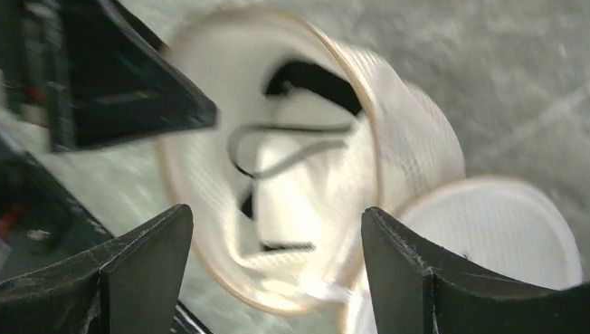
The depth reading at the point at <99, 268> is 0.085 m.
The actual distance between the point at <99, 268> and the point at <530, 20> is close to 0.341 m.
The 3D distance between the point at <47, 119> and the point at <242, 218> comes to 0.130 m.
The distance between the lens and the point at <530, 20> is 0.302 m.
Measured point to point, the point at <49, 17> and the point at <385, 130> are 0.154 m apart.
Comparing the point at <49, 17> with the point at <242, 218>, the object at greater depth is the point at <242, 218>.
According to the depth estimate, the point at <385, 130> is 0.198 m from the camera.
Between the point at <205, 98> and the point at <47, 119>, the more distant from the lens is the point at <205, 98>.
